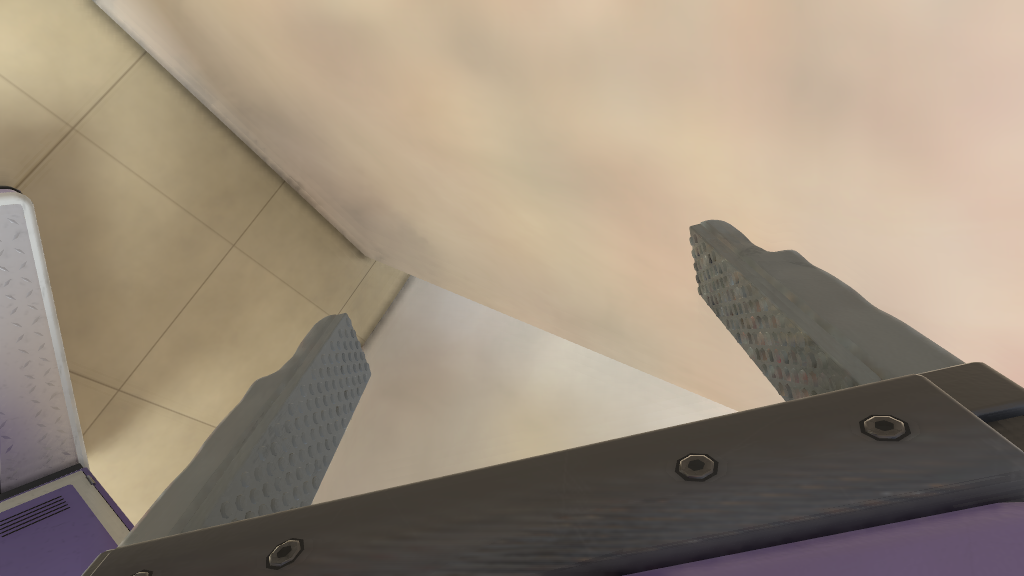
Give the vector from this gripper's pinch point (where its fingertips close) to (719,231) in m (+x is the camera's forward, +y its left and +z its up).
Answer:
(-0.023, -0.055, 0.021)

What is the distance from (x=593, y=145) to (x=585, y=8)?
192 millimetres

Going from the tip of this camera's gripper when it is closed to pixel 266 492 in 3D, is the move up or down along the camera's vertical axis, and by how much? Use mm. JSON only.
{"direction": "down", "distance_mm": 37}

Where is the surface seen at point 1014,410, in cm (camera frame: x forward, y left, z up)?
(7.4, -6.5, -1.6)

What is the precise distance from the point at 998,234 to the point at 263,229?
159.3cm

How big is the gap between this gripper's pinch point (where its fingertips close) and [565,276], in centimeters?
92.0

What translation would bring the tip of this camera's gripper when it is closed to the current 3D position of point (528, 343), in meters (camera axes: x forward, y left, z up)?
(1.622, -0.048, -0.169)

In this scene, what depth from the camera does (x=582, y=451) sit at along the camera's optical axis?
0.073 meters

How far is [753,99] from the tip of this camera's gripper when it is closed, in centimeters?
40.2

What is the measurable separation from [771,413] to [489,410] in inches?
67.37

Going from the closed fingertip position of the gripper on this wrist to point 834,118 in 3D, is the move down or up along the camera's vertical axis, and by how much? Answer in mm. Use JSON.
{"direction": "up", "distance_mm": 141}

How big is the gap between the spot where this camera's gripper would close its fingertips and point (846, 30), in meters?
0.359

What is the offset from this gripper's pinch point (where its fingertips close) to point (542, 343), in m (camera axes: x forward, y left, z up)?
(1.603, -0.091, -0.167)

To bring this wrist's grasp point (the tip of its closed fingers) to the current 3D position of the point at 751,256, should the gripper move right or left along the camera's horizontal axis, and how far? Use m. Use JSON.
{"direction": "right", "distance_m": 0.055}

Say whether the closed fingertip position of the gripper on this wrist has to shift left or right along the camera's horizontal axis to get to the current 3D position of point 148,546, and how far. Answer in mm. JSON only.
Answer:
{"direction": "left", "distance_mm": 53}

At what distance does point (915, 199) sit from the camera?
19.35 inches

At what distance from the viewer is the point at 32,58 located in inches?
44.36

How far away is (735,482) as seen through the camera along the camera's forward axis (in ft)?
0.203

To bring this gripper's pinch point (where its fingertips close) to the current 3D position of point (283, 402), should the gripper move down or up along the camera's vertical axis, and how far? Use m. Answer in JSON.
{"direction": "down", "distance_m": 0.022}

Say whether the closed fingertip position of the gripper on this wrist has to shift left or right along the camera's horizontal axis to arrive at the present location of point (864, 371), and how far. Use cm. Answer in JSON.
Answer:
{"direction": "right", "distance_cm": 5.2}
